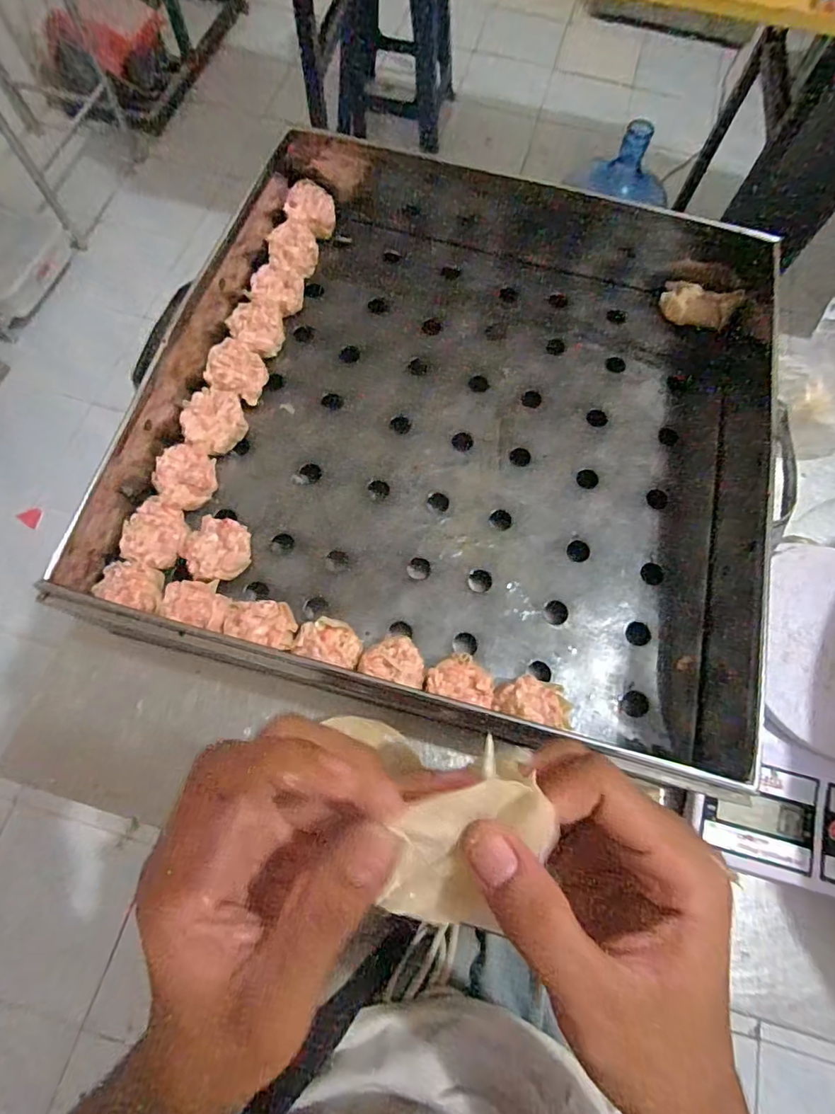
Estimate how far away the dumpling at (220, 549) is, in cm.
33.3
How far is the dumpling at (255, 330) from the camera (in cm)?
38.6
